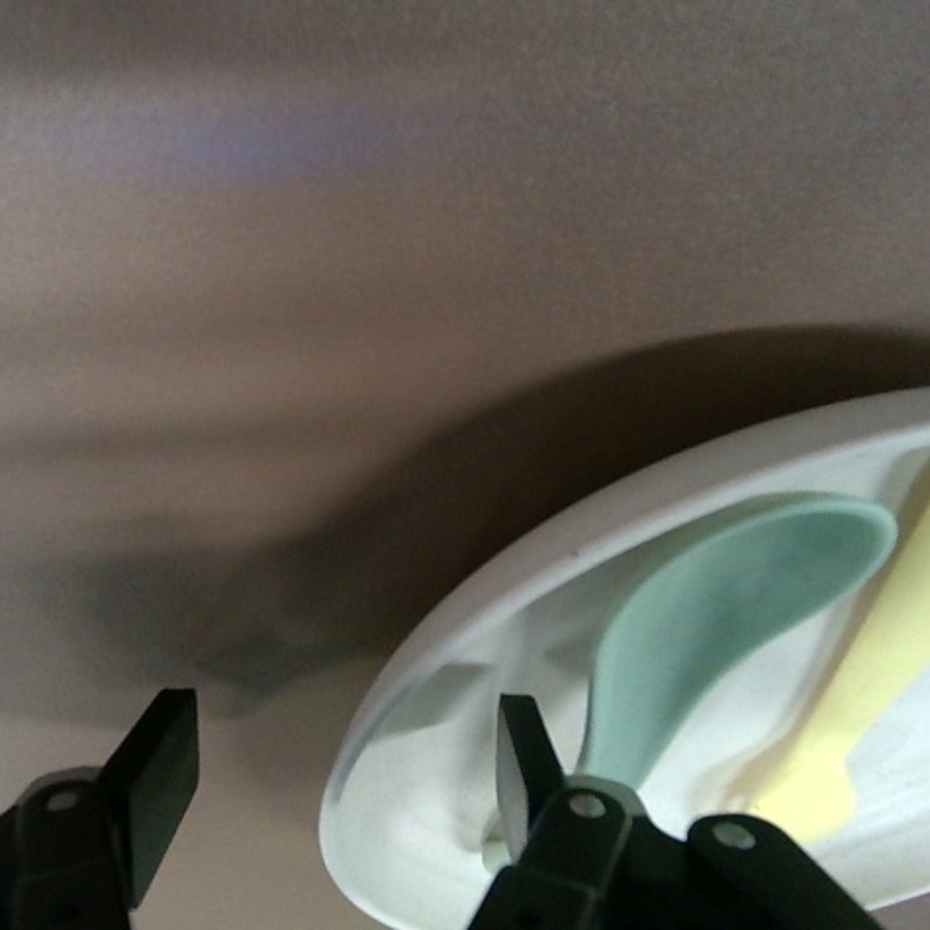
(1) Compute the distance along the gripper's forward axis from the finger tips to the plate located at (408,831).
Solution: 0.5 inches
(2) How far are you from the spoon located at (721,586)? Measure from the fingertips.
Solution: 3.4 inches
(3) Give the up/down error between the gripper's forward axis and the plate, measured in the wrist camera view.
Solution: Down: 1.0 inches
